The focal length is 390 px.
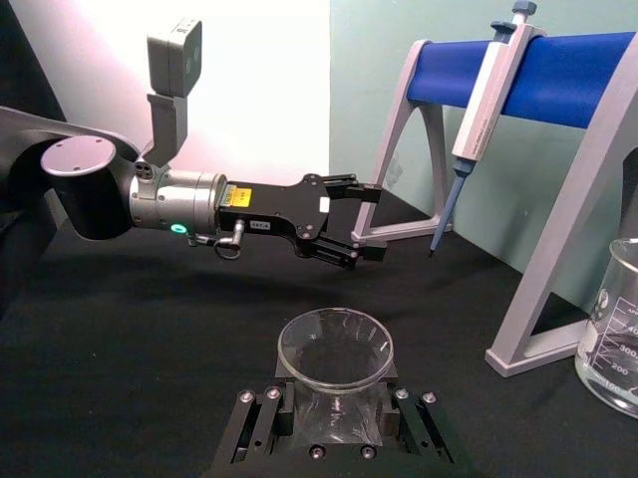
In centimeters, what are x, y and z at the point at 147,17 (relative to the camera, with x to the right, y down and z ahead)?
(-37.9, -49.8, 87.1)

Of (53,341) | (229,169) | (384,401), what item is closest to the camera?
(384,401)

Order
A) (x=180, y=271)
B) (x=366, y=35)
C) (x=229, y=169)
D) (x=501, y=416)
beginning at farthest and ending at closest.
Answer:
(x=229, y=169)
(x=366, y=35)
(x=180, y=271)
(x=501, y=416)

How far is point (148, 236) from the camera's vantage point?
589 mm

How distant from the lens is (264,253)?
1.774 feet

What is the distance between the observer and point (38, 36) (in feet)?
2.756

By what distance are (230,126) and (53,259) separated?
0.600 metres

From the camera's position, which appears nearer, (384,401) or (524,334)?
(384,401)

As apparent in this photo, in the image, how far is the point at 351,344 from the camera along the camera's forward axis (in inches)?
6.41

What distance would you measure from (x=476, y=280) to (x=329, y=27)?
0.752 m

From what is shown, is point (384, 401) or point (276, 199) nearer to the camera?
point (384, 401)

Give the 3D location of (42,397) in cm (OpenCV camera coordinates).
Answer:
(-21.8, 12.6, 30.9)

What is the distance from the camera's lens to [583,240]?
0.418 metres

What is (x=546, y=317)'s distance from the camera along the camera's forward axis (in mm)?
414

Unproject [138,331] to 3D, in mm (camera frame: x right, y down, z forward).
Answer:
(-176, 91, 385)

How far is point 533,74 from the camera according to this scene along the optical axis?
334mm

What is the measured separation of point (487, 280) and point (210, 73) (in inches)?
31.51

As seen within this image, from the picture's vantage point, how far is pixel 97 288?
45.6cm

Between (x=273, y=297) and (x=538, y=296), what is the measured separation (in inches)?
10.31

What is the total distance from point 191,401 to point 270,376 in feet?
0.214

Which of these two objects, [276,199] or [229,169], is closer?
[276,199]

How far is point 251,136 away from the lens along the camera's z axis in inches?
40.68

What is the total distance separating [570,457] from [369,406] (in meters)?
0.220
